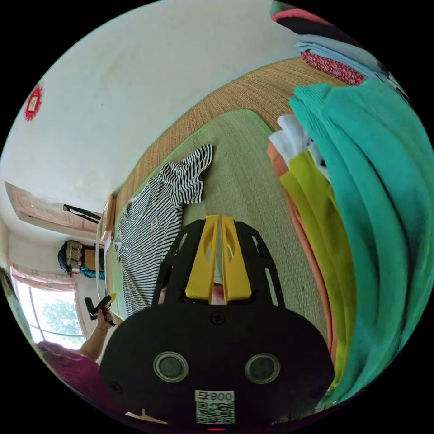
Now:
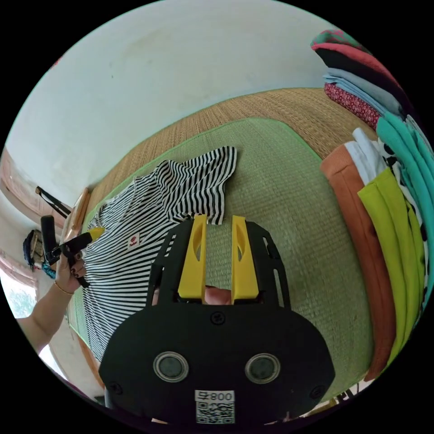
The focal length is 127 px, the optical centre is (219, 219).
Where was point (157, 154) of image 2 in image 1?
[161, 159]
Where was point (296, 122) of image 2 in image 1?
[266, 106]
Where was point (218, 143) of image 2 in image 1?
[200, 142]
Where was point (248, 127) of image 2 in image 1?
[224, 123]
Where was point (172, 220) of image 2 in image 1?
[174, 207]
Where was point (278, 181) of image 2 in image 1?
[239, 171]
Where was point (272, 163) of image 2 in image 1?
[237, 156]
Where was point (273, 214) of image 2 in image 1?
[233, 198]
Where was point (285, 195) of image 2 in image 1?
[242, 182]
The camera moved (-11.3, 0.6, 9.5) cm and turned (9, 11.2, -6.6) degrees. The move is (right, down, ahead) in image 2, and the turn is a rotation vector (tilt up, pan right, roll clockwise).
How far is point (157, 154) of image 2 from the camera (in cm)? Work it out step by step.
Same point in image 1: (161, 159)
Lens distortion: too large to triangulate
Depth ≈ 44.4 cm
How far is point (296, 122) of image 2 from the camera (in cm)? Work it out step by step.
Same point in image 1: (266, 106)
Lens distortion: too large to triangulate
Depth ≈ 26.9 cm
